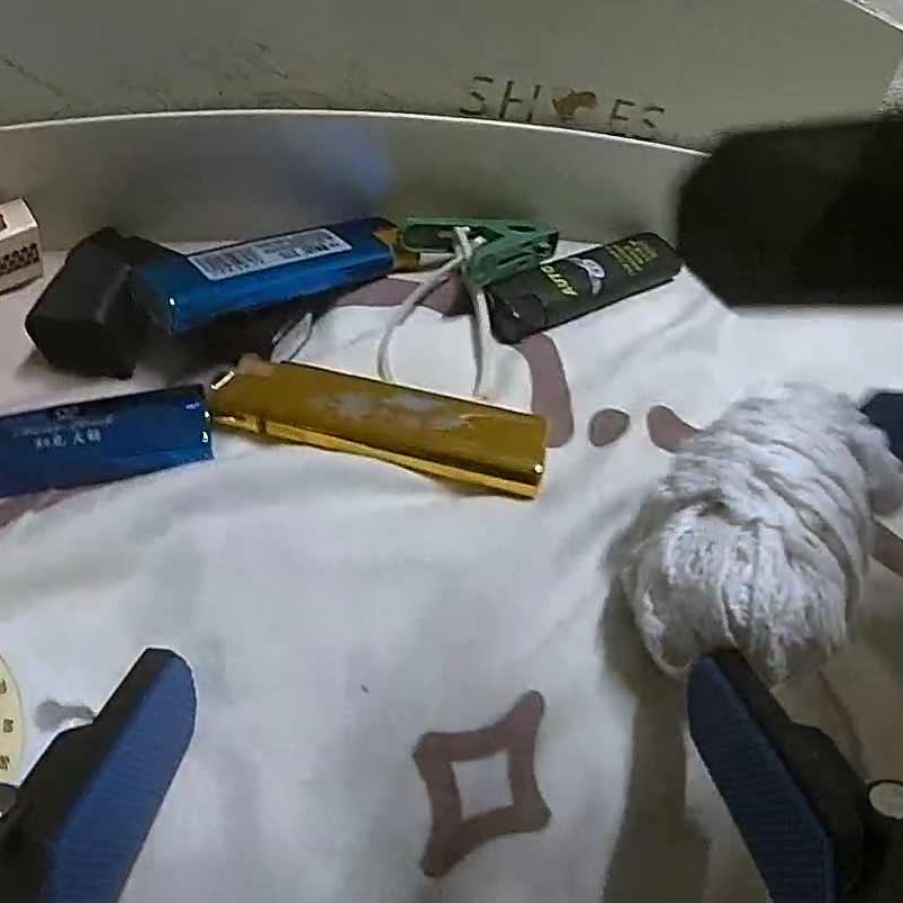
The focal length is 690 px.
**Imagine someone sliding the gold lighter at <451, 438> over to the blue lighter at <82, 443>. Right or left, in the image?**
left

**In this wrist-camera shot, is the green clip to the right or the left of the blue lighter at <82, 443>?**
right

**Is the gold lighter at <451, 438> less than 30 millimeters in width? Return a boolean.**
true

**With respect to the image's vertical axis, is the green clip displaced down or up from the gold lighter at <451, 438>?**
up

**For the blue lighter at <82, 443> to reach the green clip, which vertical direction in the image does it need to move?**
up

